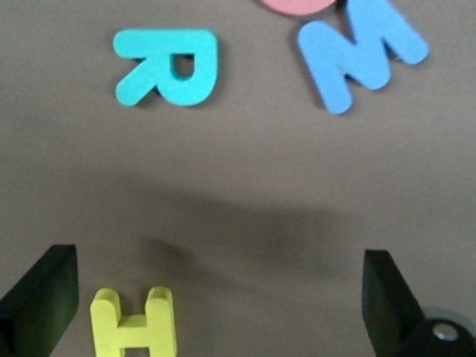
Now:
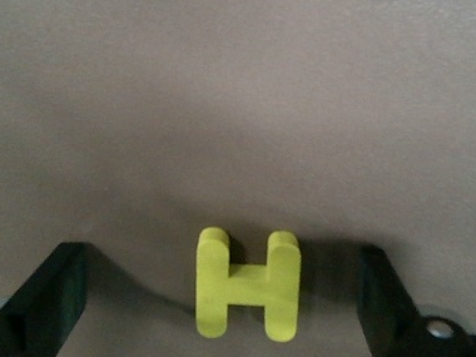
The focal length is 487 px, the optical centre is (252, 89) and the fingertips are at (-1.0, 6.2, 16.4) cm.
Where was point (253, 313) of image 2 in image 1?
[141, 353]
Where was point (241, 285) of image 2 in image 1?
[128, 332]
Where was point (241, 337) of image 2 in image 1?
out of view
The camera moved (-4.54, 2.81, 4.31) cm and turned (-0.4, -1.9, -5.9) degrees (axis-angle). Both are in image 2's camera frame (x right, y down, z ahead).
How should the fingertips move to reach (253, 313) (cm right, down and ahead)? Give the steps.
In image 1: (141, 353)
Lens distortion: small
With the camera's turn undone = (141, 353) rotated by (0.4, 1.9, 5.9) degrees = (132, 335)
Disparity in x = 132 − 253 = -121 px
Pixels from centre = 132 − 252 = -120 px
Depth = (focal length × move right − pixels from centre × move ahead) ÷ disparity = (487 × (-4.54) − (-120) × 4.31) ÷ (-121) = (-2210.98 − (-517.2)) ÷ (-121) = -1693.78 ÷ (-121) = 14.0 cm
Right of the camera = (x − centre x) × depth ÷ focal length = (253 − 252) × 14.0 ÷ 487 = 0.0 cm
Down from the camera = (y − centre y) × depth ÷ focal length = (313 − 89) × 14.0 ÷ 487 = 6.4 cm
Offset = (right, down, depth) − fingertips = (0.0, 6.4, 14.0) − (-1.0, 6.2, 16.4) = (1.0, 0.2, -2.4) cm
Between the fingers? yes
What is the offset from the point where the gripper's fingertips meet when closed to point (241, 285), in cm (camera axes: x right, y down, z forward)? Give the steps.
In image 1: (128, 332)
Lens distortion: small
With the camera's turn undone = (128, 332) rotated by (0.4, 1.9, 5.9) degrees = (122, 313)
Disparity in x = 122 − 241 = -119 px
Pixels from centre = 122 − 252 = -130 px
Depth = (focal length × move right − pixels from centre × move ahead) ÷ disparity = (487 × (-4.54) − (-130) × 4.31) ÷ (-119) = (-2210.98 − (-560.3)) ÷ (-119) = -1650.68 ÷ (-119) = 13.9 cm
Right of the camera = (x − centre x) × depth ÷ focal length = (241 − 252) × 13.9 ÷ 487 = -0.3 cm
Down from the camera = (y − centre y) × depth ÷ focal length = (285 − 89) × 13.9 ÷ 487 = 5.6 cm
Offset = (right, down, depth) − fingertips = (-0.3, 5.6, 13.9) − (-1.0, 6.2, 16.4) = (0.7, -0.6, -2.5) cm
Between the fingers? yes
